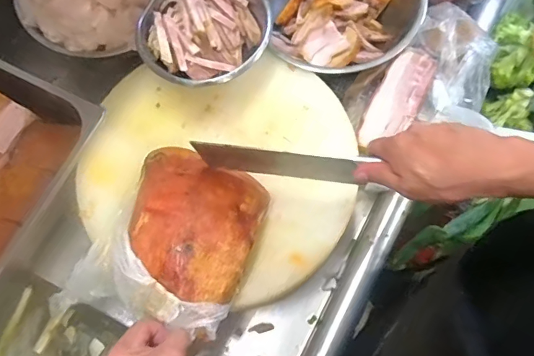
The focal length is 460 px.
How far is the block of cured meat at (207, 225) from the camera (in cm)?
54.8
